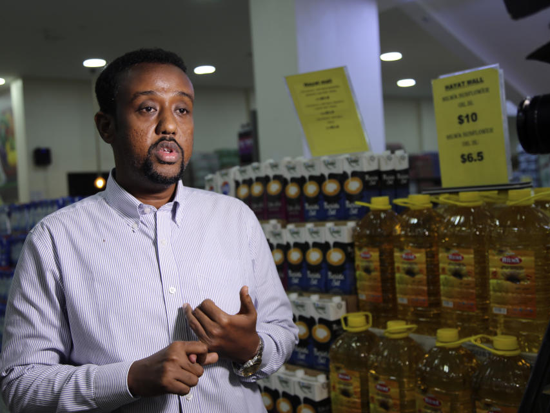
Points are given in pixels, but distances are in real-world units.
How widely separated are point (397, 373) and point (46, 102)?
846 cm

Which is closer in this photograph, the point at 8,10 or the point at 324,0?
the point at 324,0

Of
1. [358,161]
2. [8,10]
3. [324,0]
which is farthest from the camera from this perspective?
[8,10]

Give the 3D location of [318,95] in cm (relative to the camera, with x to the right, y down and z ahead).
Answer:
(21, -55, 276)

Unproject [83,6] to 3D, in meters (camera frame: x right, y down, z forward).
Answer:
(-1.94, -2.03, 5.68)

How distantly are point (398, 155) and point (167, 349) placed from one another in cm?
159

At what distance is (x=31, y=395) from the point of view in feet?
4.10

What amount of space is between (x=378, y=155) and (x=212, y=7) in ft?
13.5

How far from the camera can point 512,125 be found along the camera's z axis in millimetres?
14041

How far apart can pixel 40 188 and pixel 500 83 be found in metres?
8.32

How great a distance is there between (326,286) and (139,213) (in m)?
1.32

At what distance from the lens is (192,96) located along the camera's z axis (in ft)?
4.87

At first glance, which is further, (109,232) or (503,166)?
(503,166)

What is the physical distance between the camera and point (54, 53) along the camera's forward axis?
297 inches

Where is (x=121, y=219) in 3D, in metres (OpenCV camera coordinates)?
(-0.39, 0.03, 1.42)

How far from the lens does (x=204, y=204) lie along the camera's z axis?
156 centimetres

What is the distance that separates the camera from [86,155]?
30.7ft

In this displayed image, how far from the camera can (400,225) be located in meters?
2.19

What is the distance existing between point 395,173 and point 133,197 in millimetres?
1399

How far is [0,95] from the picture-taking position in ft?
32.2

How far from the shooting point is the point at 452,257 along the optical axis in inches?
74.5

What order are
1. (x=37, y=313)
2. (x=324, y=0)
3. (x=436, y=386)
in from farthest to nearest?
(x=324, y=0)
(x=436, y=386)
(x=37, y=313)

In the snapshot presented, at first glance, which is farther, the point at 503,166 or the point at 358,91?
the point at 358,91
